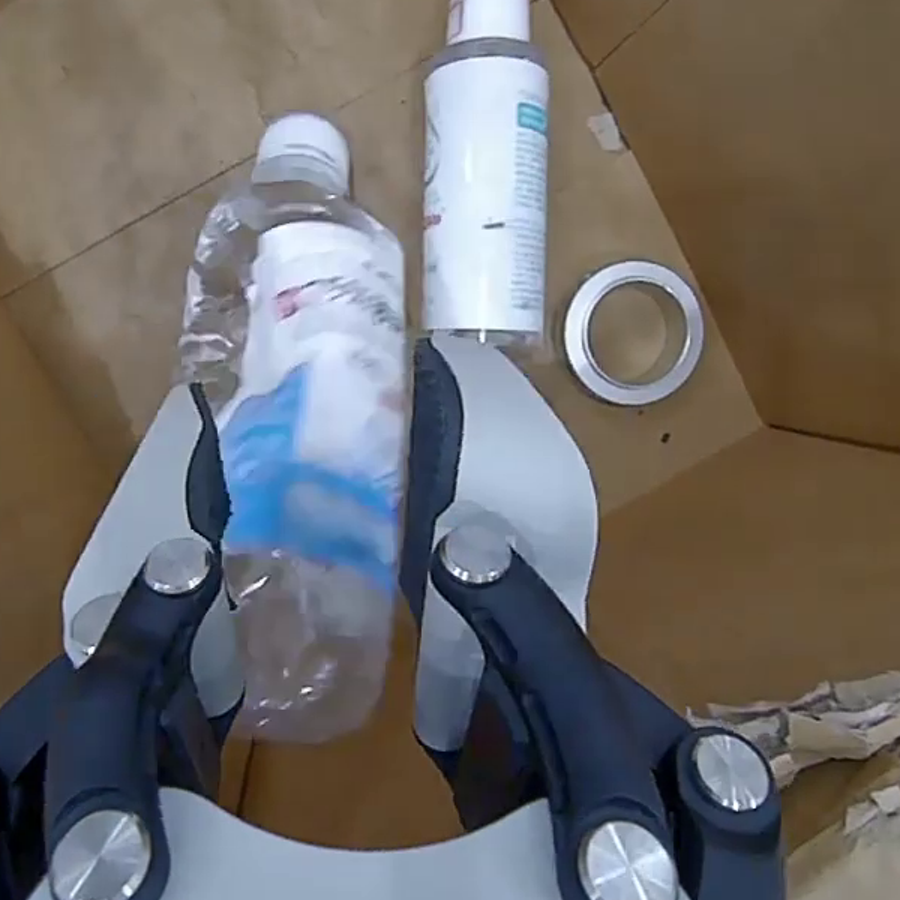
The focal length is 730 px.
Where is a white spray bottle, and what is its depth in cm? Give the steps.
Pixel: (485, 204)
Edge pixels: (424, 132), (547, 133)
Span in the image = sqrt((547 - 424)**2 + (133 - 132)**2) = 123 px
Real span ~ 3.9 cm
Depth = focal length * real span / span in the image = 730 * 3.9 / 123 = 23.1 cm
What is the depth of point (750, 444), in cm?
26.2
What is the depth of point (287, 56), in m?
0.251
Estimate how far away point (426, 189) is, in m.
0.235
